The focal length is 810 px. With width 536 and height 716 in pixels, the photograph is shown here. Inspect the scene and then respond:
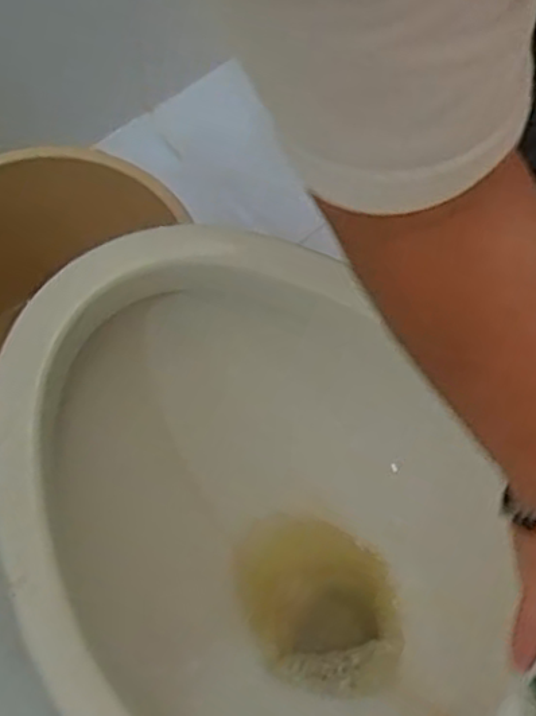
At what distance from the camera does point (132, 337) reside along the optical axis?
0.60 m

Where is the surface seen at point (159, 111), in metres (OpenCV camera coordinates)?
(-0.142, -0.324, 1.018)

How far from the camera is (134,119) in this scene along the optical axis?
0.99m

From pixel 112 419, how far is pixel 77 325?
78 millimetres

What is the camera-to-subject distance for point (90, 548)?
593 millimetres

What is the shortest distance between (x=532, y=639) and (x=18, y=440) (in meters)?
0.32

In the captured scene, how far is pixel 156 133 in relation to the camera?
39.88 inches

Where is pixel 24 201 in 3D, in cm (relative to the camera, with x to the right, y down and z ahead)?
(-25.2, -16.5, 82.3)

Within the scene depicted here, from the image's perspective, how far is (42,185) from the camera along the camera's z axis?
83.8 cm

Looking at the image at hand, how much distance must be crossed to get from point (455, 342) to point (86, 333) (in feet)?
1.01

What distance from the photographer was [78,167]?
882 millimetres

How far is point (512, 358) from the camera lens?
1.137 ft

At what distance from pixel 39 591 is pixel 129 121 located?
2.149 ft

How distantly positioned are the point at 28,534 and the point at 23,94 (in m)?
0.43

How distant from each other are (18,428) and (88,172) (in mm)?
456

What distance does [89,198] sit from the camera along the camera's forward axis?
36.32 inches

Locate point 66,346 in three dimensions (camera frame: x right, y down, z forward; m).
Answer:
(-0.137, -0.011, 0.554)

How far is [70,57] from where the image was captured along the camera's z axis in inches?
31.17
